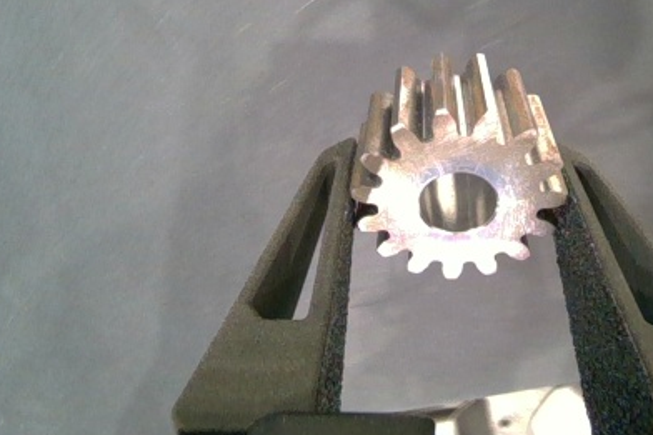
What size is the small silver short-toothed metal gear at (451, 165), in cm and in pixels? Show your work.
Physical size ≈ 3.9 cm
Edges: (352, 176), (559, 155)
Apparent size = √((559 - 352)² + (176 - 155)²) = 208 px
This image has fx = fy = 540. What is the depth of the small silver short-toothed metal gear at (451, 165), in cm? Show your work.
Distance = focal length · physical size / apparent size = 540 · 3.9 / 208 = 10.1 cm
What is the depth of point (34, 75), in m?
0.20
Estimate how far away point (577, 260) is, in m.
0.10
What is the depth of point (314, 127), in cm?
21.3
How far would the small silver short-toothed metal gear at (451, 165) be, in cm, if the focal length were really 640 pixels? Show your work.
Distance = focal length · physical size / apparent size = 640 · 3.9 / 208 = 12.0 cm
